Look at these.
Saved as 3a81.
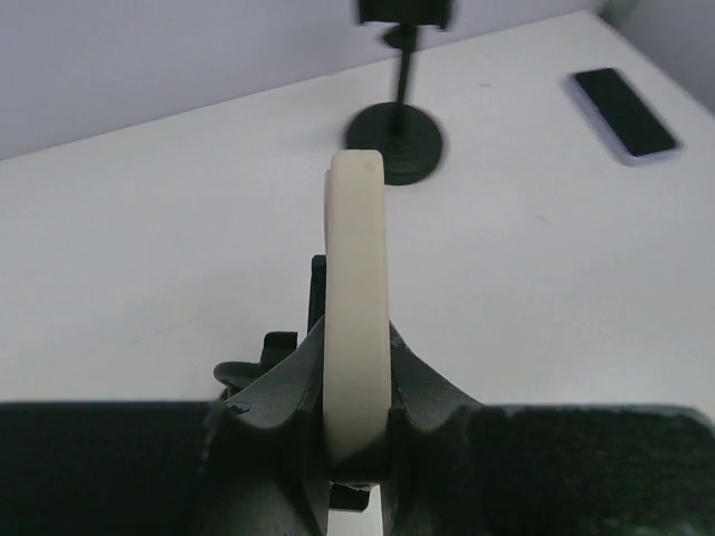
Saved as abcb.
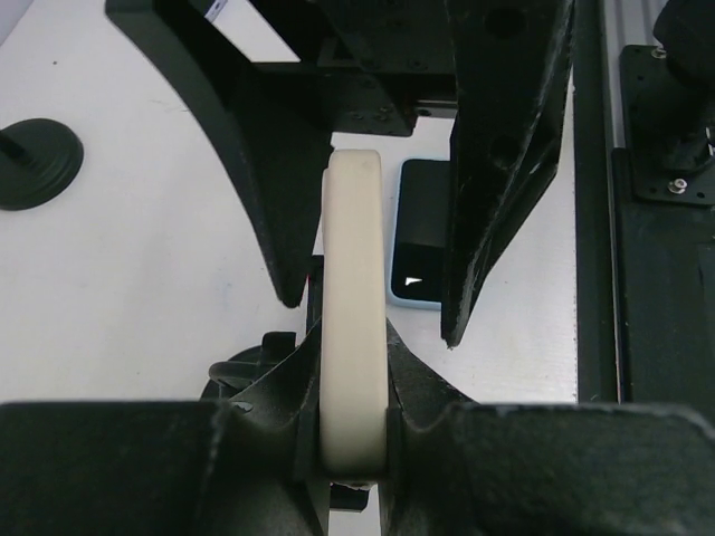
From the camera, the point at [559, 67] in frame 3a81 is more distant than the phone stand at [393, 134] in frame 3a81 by 7.2cm.
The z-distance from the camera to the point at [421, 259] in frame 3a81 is 39.4cm.
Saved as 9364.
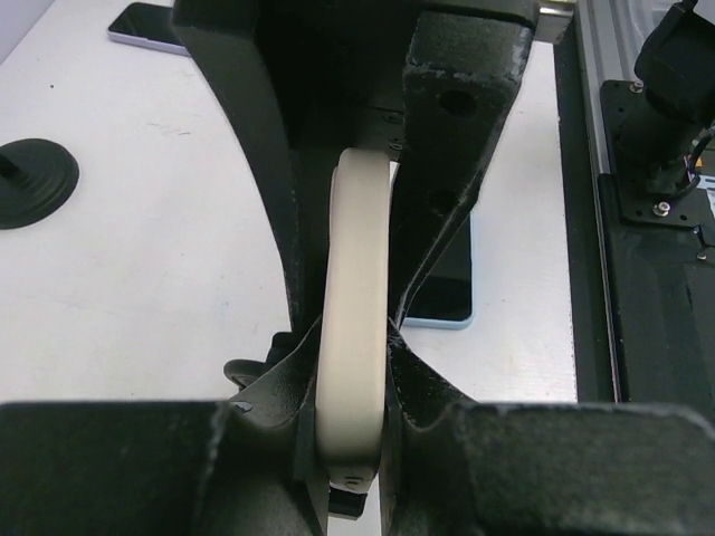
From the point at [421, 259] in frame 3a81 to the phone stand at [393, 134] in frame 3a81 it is 13.7cm.
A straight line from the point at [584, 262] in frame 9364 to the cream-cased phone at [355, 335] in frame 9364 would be 38.0cm long.
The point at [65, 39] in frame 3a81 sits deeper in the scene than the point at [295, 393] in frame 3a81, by 30.9cm.
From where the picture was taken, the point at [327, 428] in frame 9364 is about 8.1cm away.
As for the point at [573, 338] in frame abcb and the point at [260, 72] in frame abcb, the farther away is the point at [573, 338] in frame abcb.
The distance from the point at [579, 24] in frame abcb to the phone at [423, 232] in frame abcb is 34.8cm.
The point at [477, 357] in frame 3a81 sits 35.6cm from the camera.
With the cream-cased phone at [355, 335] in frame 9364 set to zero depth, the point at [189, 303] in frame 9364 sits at 30.5cm.
